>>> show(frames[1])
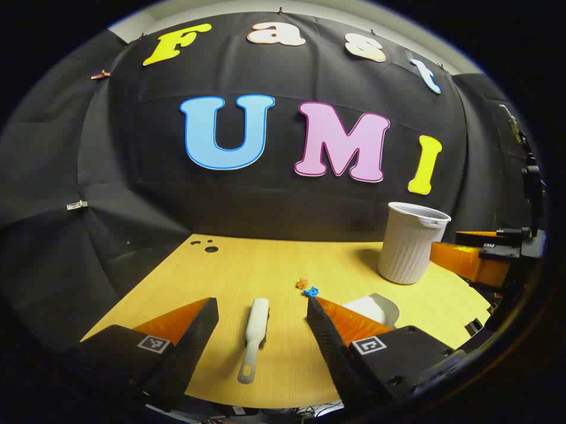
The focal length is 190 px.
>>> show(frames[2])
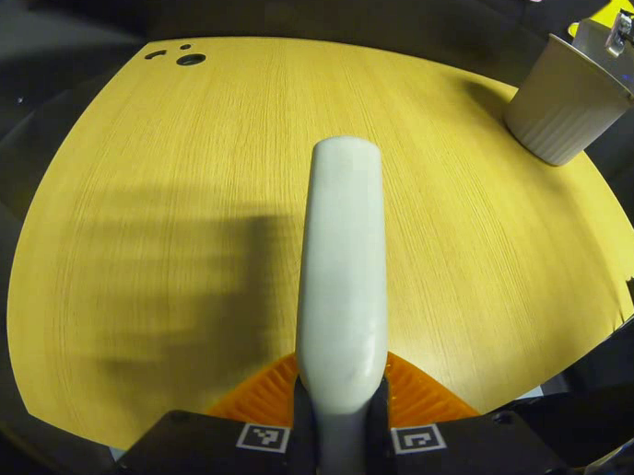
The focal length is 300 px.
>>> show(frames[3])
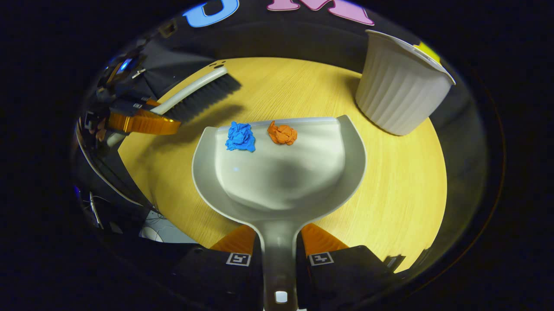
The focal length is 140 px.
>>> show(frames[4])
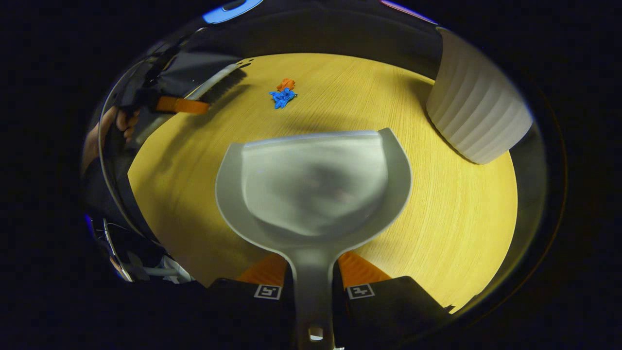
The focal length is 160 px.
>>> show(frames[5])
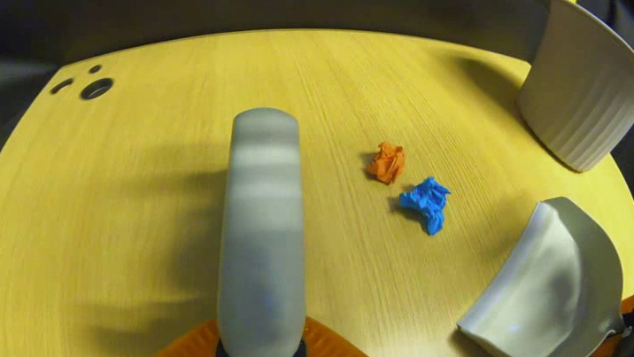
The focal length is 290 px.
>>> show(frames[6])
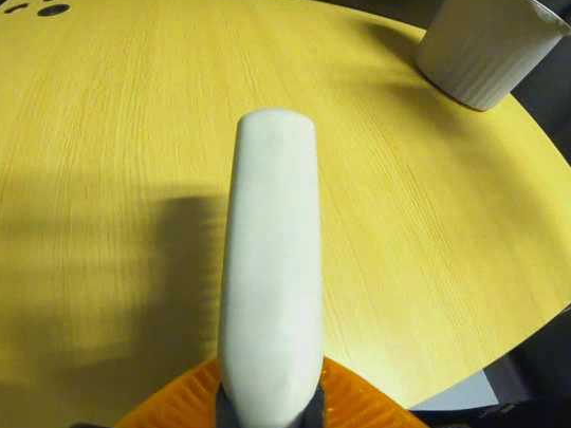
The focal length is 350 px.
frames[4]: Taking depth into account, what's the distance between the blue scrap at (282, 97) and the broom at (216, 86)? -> 135 millimetres
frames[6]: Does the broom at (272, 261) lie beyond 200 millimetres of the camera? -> nope
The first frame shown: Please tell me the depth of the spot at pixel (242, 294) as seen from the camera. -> 424 millimetres
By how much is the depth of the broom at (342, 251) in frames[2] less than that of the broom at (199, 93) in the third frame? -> 37 millimetres
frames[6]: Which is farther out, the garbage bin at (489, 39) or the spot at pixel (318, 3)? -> the spot at pixel (318, 3)
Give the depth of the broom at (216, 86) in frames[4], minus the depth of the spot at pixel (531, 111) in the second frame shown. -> -185 millimetres
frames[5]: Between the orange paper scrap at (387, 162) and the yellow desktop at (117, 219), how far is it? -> 241 millimetres
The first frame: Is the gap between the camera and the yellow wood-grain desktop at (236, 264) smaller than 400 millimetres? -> nope
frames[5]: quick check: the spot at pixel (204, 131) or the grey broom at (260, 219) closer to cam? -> the grey broom at (260, 219)
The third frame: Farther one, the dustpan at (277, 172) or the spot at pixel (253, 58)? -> the spot at pixel (253, 58)
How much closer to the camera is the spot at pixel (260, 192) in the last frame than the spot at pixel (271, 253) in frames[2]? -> 135 millimetres
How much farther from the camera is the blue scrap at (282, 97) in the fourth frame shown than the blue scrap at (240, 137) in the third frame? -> 59 millimetres
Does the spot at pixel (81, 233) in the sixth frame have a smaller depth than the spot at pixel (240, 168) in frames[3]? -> nope
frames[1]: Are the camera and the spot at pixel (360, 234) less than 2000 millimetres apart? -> yep
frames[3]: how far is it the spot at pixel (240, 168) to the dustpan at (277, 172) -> 47 millimetres
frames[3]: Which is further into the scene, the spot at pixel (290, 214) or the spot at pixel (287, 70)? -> the spot at pixel (287, 70)
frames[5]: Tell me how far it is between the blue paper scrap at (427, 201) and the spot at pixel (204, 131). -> 220 millimetres
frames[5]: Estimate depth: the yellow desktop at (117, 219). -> 188 millimetres
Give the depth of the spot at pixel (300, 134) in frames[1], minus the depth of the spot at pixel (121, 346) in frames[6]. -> 417 millimetres
